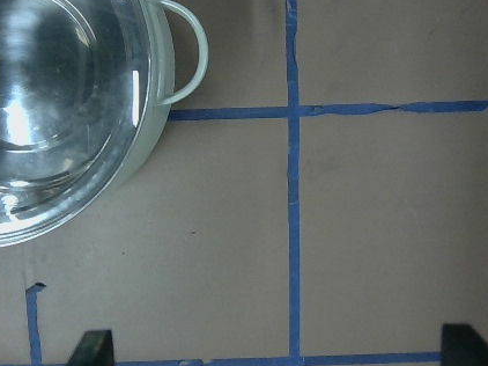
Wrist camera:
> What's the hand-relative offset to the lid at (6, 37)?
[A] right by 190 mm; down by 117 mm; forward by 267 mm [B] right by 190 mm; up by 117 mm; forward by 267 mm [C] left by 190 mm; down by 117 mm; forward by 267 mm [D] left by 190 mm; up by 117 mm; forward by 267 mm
[D]
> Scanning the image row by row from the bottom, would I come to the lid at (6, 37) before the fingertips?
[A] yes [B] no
[B]
